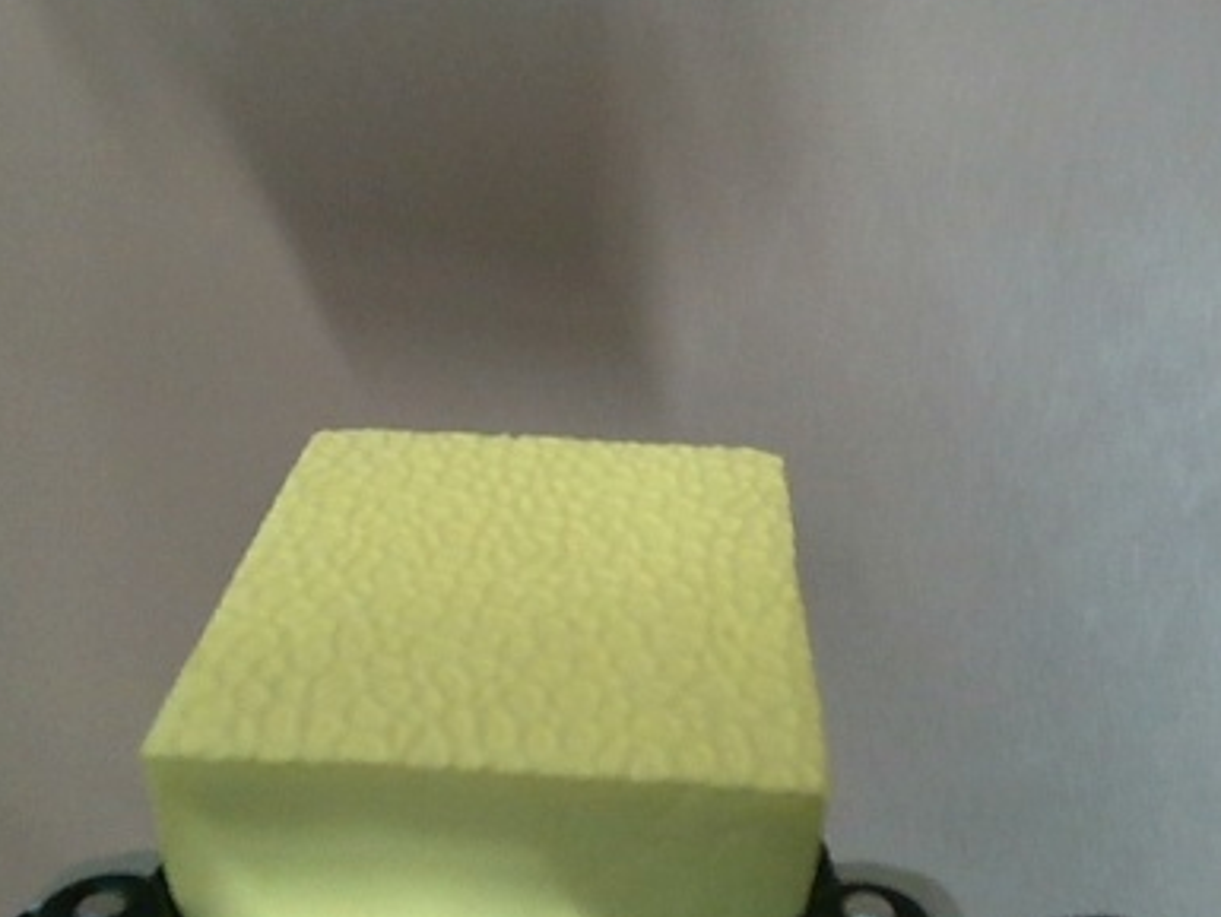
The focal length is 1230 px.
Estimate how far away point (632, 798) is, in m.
0.10
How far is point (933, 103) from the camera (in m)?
0.21
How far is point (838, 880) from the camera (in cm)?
12.1
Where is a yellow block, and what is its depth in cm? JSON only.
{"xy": [486, 737], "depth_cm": 10.6}
